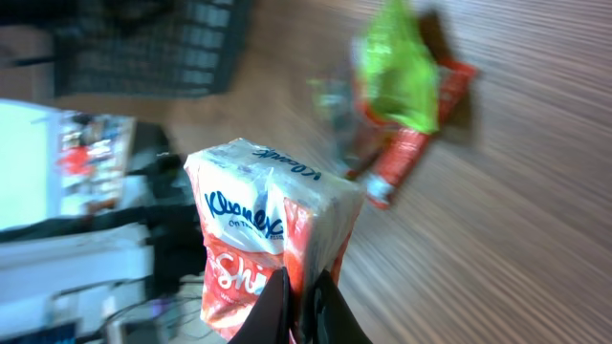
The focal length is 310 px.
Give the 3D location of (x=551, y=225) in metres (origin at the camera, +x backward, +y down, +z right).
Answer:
(-0.215, 0.038, 0.174)

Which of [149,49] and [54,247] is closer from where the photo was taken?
[54,247]

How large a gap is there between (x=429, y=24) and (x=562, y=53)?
11.1 cm

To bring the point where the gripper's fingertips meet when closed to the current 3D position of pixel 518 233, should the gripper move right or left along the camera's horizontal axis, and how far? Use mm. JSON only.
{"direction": "right", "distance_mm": 162}

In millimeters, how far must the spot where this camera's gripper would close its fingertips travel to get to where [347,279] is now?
285

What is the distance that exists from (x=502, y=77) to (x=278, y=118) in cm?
30.0

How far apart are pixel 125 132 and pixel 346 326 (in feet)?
6.609

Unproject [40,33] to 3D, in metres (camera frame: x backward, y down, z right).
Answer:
(-0.382, -0.171, -0.326)

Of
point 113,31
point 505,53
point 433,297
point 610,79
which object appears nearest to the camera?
point 610,79

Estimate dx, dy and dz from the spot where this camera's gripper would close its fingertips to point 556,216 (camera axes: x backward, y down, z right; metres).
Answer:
(-0.119, -0.003, 0.176)

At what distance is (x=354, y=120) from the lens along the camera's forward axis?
0.995ft

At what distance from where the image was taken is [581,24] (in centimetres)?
20.5

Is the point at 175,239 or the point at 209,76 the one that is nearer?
the point at 175,239

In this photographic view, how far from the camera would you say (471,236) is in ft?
0.839

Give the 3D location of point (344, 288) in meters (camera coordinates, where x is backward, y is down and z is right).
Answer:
(-0.364, 0.137, 0.049)

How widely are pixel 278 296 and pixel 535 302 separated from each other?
23.7cm

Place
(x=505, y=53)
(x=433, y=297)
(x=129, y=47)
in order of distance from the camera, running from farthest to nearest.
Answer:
1. (x=129, y=47)
2. (x=433, y=297)
3. (x=505, y=53)

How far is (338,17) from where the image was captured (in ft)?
1.236

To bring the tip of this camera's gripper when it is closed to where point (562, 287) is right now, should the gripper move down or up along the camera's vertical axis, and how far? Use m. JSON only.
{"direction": "down", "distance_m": 0.045}

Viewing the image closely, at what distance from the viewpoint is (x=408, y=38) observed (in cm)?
26.7

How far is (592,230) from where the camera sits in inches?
7.85

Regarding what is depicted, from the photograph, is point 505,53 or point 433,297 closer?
point 505,53

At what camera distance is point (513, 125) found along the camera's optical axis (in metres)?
0.235

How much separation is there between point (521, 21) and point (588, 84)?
67 mm

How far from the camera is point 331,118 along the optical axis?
1.135ft

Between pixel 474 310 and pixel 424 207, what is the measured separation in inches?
3.63

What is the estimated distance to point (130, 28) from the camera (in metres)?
0.421
